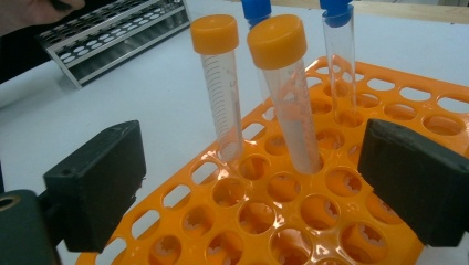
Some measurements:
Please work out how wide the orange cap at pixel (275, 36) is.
1.9 centimeters
